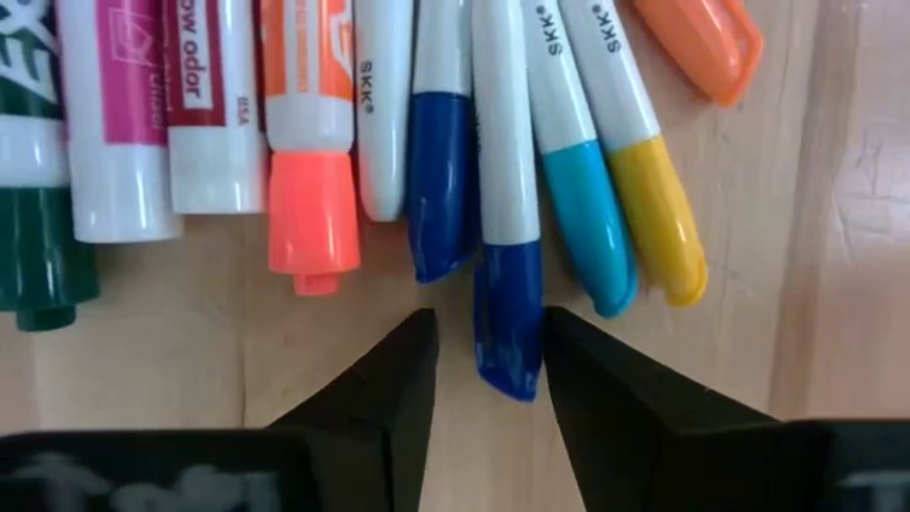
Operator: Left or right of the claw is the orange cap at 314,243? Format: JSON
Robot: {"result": "left"}
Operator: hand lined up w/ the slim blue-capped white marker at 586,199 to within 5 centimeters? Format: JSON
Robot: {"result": true}
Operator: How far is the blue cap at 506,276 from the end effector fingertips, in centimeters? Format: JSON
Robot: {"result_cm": 2}
